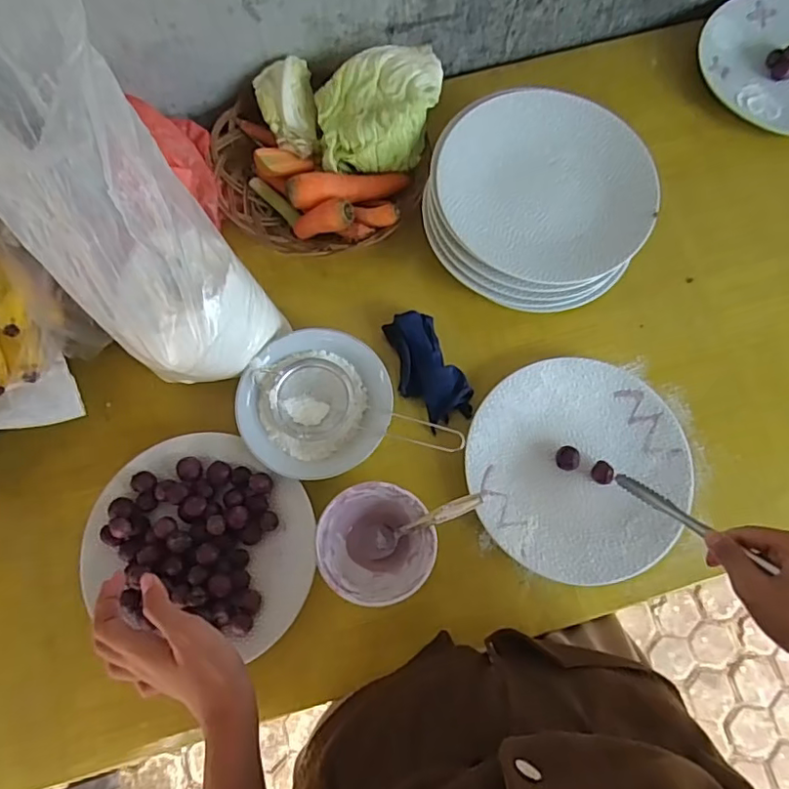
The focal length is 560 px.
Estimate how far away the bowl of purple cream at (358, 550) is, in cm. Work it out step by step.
Edges: (374, 481), (374, 607)
True span ≈ 10.8 cm
Span in pixels = 607 − 481 = 126 px
Distance from the camera = focal length × true span / span in pixels = 560 × 10.8 / 126 = 48.0 cm
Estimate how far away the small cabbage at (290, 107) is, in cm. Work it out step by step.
Edges: (287, 56), (304, 158)
True span ≈ 10.7 cm
Span in pixels = √((304 − 287)² + (158 − 56)²) = 103 px
Distance from the camera = focal length × true span / span in pixels = 560 × 10.7 / 103 = 58.2 cm
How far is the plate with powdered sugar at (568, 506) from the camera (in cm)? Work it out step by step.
Edges: (464, 474), (695, 474)
True span ≈ 21.6 cm
Span in pixels = 695 − 464 = 231 px
Distance from the camera = focal length × true span / span in pixels = 560 × 21.6 / 231 = 52.4 cm
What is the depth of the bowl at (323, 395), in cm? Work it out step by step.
Edges: (234, 404), (393, 404)
True span ≈ 15.1 cm
Span in pixels = 393 − 234 = 159 px
Distance from the camera = focal length × true span / span in pixels = 560 × 15.1 / 159 = 53.2 cm
